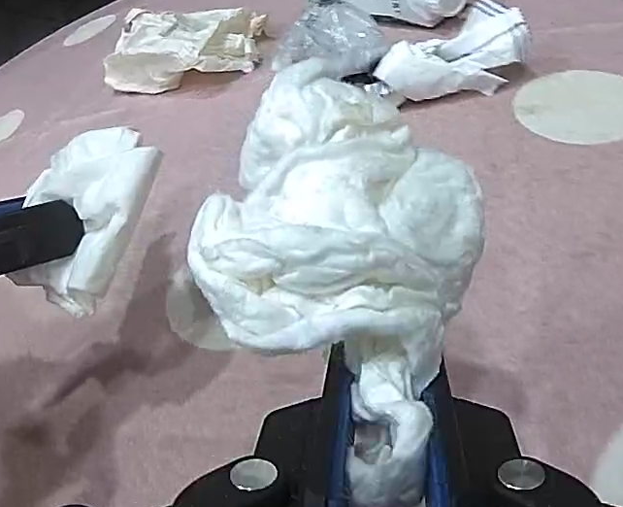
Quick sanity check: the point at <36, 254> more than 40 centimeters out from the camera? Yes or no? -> No
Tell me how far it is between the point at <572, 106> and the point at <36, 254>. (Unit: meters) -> About 0.249 meters, straight-line.
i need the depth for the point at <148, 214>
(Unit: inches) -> Roughly 12.4 inches.
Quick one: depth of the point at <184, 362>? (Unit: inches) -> It's 9.2 inches away.
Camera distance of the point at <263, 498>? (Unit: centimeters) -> 7.6 centimeters or so.
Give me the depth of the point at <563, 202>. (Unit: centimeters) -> Looks like 23.0 centimeters.
